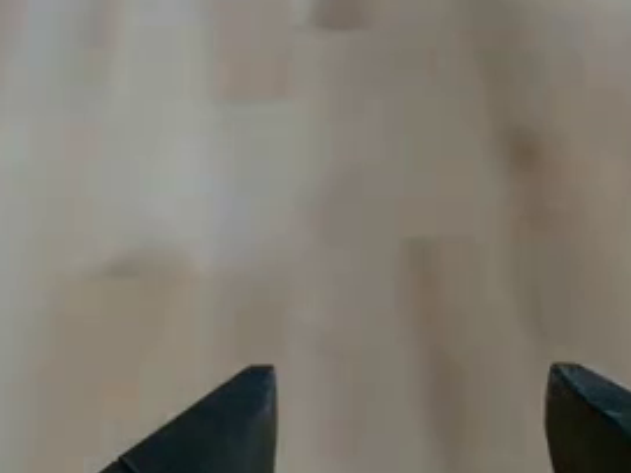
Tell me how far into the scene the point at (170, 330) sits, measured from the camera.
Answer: 28 cm
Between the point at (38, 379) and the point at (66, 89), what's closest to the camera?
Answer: The point at (38, 379)
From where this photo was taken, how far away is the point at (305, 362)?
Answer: 27 cm
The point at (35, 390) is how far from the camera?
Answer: 26 cm
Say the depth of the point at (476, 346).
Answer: 28 cm
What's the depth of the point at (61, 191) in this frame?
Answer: 32 cm
